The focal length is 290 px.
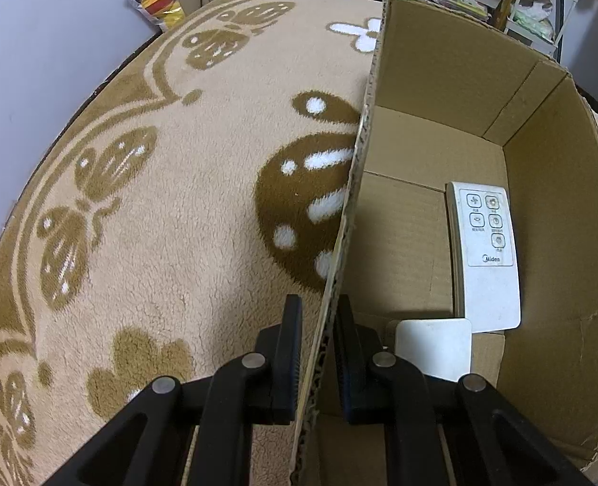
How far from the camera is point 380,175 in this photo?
0.20 m

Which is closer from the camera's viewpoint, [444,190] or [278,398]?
[278,398]

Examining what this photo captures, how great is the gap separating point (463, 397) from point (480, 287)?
0.408 ft

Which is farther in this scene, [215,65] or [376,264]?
[215,65]

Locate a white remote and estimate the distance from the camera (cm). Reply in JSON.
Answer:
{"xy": [487, 251], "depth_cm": 16.5}

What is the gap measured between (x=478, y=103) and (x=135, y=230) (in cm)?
28.4

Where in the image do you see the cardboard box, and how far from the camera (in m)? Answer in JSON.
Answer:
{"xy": [558, 251], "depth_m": 0.126}

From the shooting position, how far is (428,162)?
20.3 centimetres

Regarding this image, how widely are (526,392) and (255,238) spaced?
0.675 ft

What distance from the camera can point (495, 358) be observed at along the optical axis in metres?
0.16

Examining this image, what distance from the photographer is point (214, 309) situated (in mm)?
180

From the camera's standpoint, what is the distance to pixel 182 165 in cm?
21.9

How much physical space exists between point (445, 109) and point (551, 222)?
121 mm

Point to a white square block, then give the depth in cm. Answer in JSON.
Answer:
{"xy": [435, 348], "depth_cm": 14.3}

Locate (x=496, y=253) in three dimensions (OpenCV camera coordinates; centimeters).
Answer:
(13.2, 0.9, 16.4)

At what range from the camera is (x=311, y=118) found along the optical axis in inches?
8.83

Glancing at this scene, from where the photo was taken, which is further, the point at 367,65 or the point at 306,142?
the point at 367,65

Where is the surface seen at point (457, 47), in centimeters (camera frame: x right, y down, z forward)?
(10.1, -12.5, 13.8)

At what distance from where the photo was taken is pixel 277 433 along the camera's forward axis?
154 mm

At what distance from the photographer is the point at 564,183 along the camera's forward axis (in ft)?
0.41
